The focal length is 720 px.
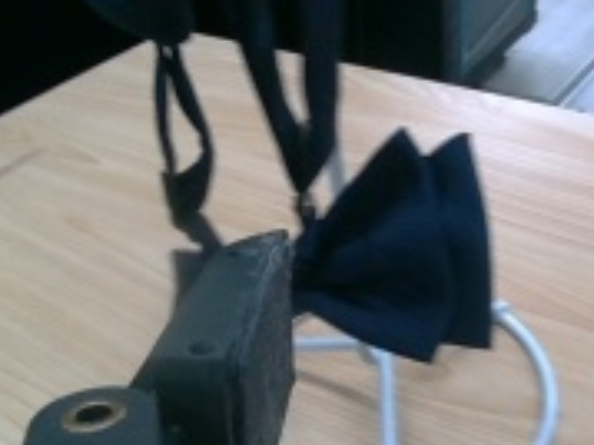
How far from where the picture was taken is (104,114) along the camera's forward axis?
22.15 inches

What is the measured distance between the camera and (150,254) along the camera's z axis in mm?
412

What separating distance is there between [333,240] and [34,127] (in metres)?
0.44

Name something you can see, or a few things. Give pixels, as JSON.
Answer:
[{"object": "bow tie", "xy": [403, 264]}]

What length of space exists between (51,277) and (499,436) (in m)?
0.25

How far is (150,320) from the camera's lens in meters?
0.37

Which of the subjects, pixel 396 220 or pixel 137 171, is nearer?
pixel 396 220

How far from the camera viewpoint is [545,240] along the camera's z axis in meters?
0.37

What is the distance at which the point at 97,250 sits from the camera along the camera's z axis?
422 mm

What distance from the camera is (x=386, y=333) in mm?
168

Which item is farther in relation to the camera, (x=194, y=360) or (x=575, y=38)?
(x=575, y=38)

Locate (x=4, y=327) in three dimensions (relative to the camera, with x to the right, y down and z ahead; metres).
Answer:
(-0.144, 0.053, 0.380)

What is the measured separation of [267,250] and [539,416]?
0.22 metres

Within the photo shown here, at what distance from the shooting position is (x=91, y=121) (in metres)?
0.56

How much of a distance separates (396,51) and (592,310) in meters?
1.30

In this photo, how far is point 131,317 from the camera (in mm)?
372

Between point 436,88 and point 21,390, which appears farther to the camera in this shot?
point 436,88

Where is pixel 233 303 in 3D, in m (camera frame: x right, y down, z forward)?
(-0.007, 0.009, 0.083)
